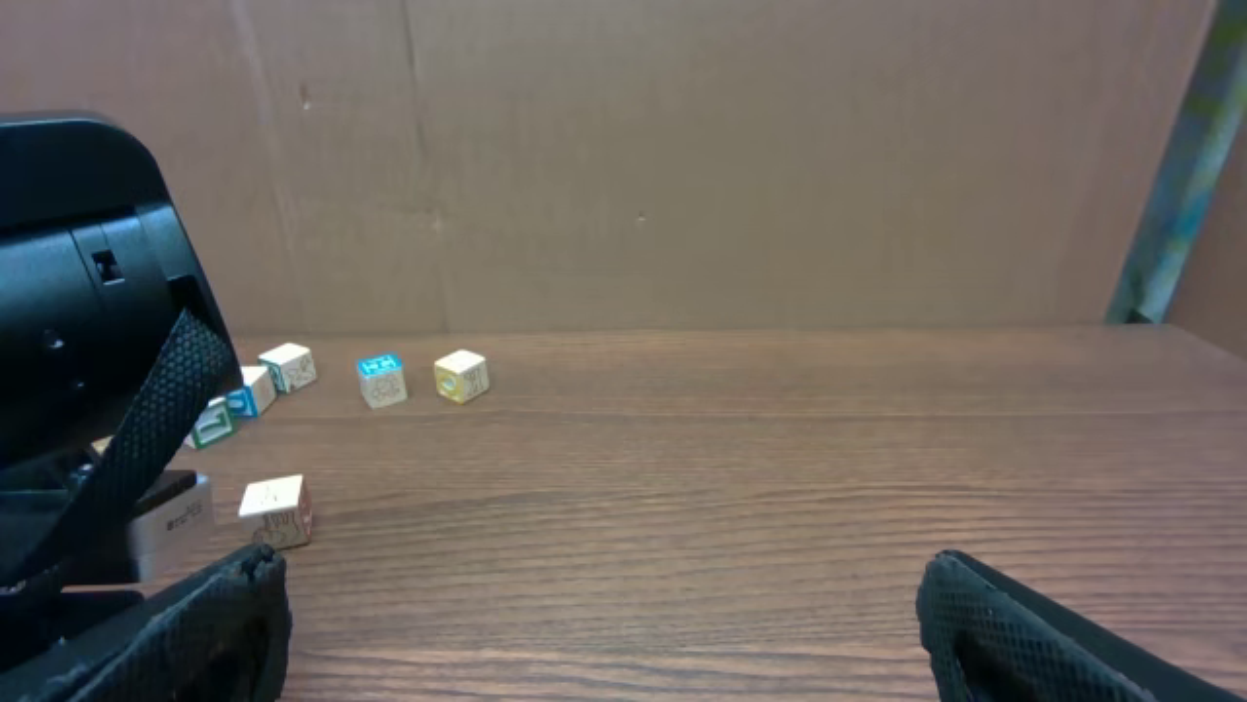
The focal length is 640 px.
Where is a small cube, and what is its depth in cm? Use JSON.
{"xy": [460, 373], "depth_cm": 50.1}
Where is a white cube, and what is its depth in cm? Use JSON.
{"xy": [258, 398], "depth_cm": 49.8}
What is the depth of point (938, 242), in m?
0.604
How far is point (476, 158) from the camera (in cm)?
57.2
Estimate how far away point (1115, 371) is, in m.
0.541
